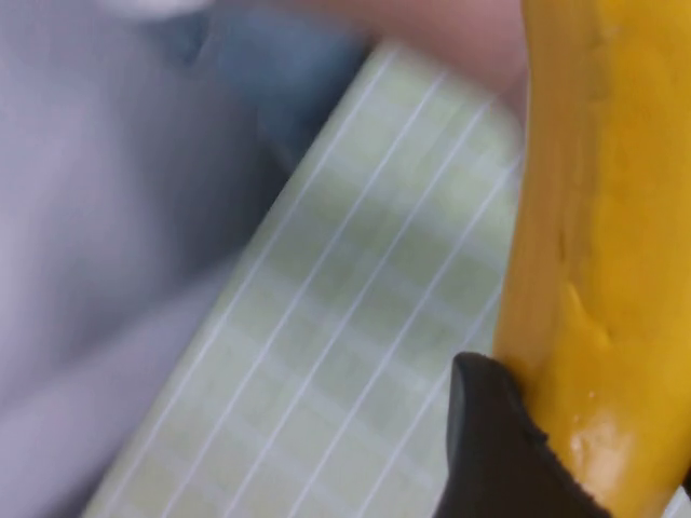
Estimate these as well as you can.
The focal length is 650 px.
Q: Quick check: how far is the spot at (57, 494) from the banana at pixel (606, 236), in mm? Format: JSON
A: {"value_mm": 574}
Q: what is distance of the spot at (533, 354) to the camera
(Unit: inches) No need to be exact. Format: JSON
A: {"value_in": 4}
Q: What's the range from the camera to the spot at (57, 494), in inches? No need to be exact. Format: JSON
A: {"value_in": 22}
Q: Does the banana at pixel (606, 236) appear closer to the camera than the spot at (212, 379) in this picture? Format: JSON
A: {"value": true}
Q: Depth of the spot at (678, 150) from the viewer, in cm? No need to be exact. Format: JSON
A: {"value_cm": 9}
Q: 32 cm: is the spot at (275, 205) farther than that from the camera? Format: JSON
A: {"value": true}
